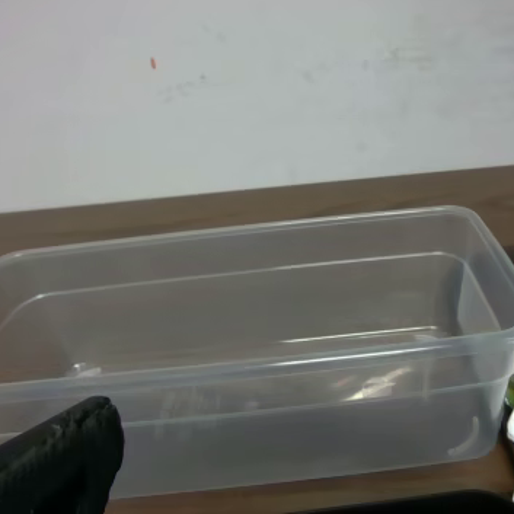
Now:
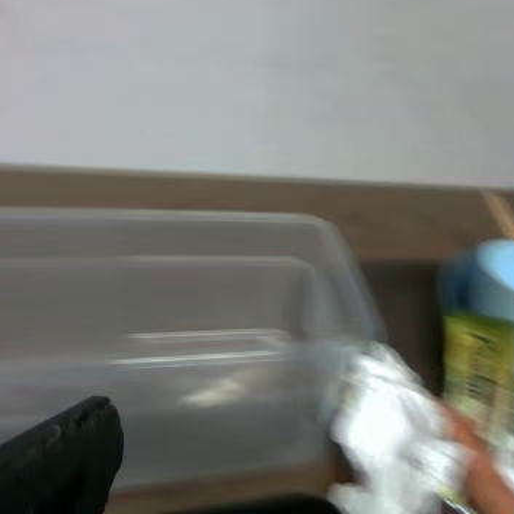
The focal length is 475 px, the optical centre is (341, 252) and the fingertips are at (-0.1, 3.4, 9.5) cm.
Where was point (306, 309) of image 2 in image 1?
[459, 302]
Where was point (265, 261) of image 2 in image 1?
[410, 257]
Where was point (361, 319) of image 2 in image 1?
out of view
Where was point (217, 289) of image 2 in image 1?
[364, 289]
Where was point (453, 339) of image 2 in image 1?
out of view
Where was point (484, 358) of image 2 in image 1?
out of view
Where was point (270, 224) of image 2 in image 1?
[412, 219]
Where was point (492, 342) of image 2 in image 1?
out of view
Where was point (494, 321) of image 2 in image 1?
out of view
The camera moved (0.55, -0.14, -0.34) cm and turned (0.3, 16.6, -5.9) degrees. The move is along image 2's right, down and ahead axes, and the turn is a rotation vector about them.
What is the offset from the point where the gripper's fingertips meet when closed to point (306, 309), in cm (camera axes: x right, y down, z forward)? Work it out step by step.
In image 1: (459, 302)
Lens distortion: small
Corrected for the turn = (459, 302) rotated by (-0.3, -16.6, 5.9) degrees = (314, 308)
Parallax in x = 314 - 306 = 8 px, too small to triangulate
Depth ≈ 33.0 cm
Right of the camera = (x - centre x) × depth / focal length = (306 - 341) × 33.0 / 475 = -2.4 cm
Down from the camera = (y - centre y) × depth / focal length = (309 - 252) × 33.0 / 475 = 4.0 cm
From the fingertips = (right, down, depth) - fingertips = (-2.4, 4.0, 33.0) - (-0.1, 3.4, 9.5) = (-2.3, 0.6, 23.5) cm
Would the fingertips close on that exact spot? no
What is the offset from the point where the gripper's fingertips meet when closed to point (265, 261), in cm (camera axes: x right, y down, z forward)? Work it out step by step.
In image 1: (410, 257)
Lens distortion: small
Corrected for the turn = (410, 257) rotated by (-0.3, -16.6, 5.9) degrees = (271, 259)
Parallax in x = 271 - 265 = 6 px, too small to triangulate
Depth ≈ 32.7 cm
Right of the camera = (x - centre x) × depth / focal length = (265 - 341) × 32.7 / 475 = -5.2 cm
Down from the camera = (y - centre y) × depth / focal length = (261 - 252) × 32.7 / 475 = 0.6 cm
From the fingertips = (right, down, depth) - fingertips = (-5.2, 0.6, 32.7) - (-0.1, 3.4, 9.5) = (-5.1, -2.8, 23.2) cm
Would the fingertips close on that exact spot? no
